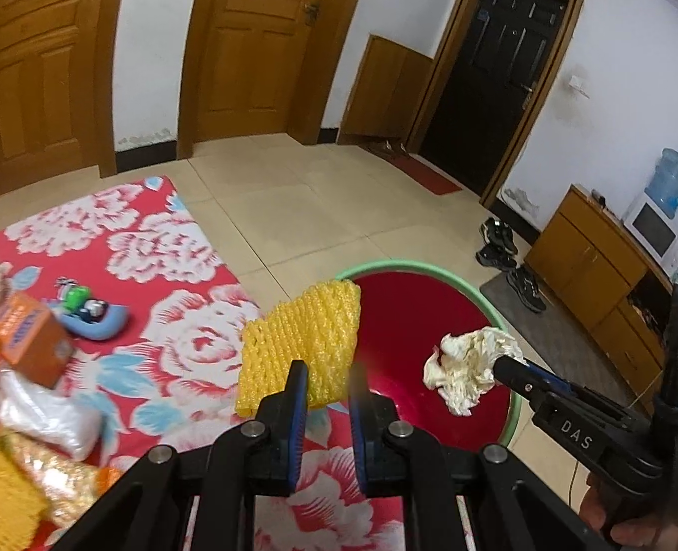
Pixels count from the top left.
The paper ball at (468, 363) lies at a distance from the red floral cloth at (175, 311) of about 0.216 metres.
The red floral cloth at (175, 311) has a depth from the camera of 0.203 metres.
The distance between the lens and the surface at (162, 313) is 0.198 metres.
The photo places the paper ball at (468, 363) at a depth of 0.199 metres.
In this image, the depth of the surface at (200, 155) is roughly 1.563 metres.
